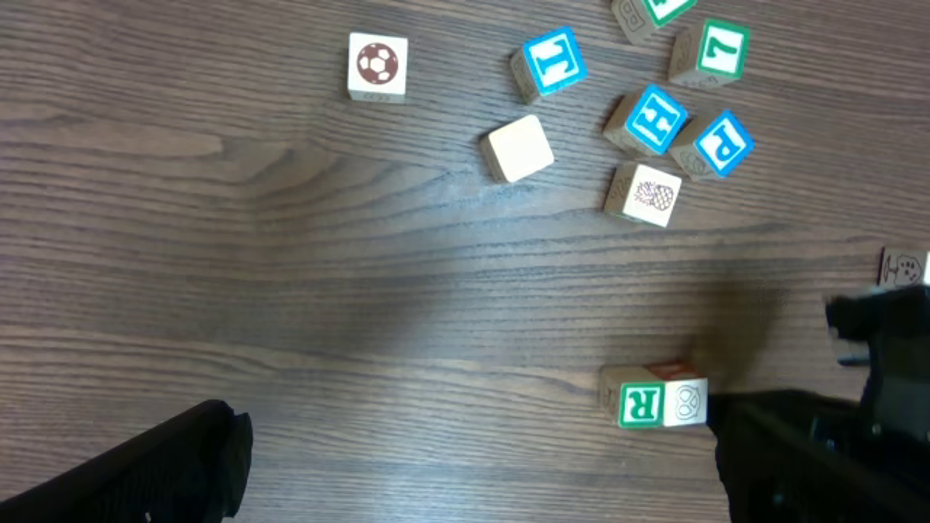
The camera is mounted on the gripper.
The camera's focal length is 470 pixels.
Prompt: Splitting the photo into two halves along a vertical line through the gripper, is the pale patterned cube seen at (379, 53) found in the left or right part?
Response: left

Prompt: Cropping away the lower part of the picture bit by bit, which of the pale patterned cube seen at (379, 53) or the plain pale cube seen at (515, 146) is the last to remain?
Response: the pale patterned cube

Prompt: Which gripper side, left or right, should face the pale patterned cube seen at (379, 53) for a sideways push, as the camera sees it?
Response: left

